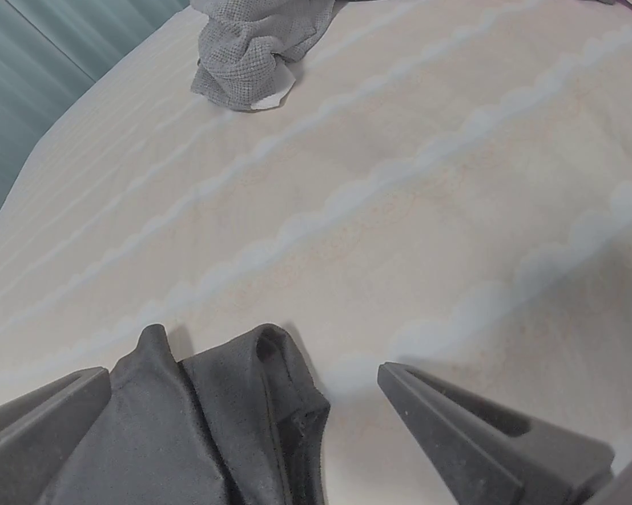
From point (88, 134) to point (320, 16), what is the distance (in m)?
0.499

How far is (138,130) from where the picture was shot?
31.7 centimetres

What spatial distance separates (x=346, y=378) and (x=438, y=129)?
13.2cm

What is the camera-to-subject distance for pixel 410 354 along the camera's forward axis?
11.5 cm

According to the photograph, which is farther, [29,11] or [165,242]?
[29,11]

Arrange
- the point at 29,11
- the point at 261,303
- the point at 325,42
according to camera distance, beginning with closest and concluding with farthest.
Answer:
the point at 261,303, the point at 325,42, the point at 29,11

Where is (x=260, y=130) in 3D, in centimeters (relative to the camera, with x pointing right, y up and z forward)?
(-4.0, 9.2, 21.0)

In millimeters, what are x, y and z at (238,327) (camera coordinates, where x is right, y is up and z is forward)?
(-38, -39, 145)

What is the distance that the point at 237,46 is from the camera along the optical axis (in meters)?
0.185

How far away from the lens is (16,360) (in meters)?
0.208

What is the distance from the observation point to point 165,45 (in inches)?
20.39

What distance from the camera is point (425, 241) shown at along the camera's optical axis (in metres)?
0.132

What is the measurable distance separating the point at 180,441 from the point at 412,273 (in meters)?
0.132

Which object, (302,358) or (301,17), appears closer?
(302,358)

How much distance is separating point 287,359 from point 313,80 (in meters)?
0.204

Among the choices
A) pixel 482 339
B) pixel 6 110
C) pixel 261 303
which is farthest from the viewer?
pixel 6 110

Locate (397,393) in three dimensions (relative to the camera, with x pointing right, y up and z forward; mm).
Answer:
(27, -45, 93)

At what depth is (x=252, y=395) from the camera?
118 millimetres

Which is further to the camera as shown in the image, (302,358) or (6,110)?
(6,110)

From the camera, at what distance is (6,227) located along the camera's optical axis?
1.547ft

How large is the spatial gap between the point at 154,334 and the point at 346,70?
0.744 feet

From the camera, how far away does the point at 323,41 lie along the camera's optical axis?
9.47 inches

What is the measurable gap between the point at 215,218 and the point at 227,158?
0.180 feet
